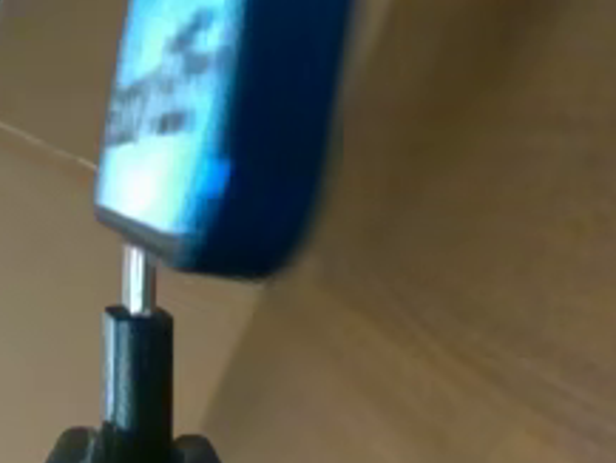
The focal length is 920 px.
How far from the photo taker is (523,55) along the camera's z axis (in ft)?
2.132

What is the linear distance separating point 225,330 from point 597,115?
19.20 inches

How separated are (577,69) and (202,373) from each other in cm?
50.3

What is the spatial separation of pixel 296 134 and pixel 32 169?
87.2cm

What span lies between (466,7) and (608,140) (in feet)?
0.874

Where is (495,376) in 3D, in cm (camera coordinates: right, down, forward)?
(9.9, 7.8, 54.0)

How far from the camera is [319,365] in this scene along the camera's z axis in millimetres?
746

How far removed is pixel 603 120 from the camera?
1.780 feet

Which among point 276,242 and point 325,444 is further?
point 325,444

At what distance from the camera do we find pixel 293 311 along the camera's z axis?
83.7 cm

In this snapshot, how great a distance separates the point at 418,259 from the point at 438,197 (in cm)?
4.8

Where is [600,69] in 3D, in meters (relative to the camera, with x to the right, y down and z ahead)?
(0.167, -0.096, 0.565)

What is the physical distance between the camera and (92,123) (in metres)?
0.892

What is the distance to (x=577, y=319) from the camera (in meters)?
0.495

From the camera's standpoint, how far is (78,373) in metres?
0.921

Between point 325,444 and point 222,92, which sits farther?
point 325,444

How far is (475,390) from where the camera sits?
1.809ft

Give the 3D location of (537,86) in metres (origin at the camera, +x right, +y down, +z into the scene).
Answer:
(0.145, -0.095, 0.618)

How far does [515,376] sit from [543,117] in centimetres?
16.8

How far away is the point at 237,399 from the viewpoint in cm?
87.6
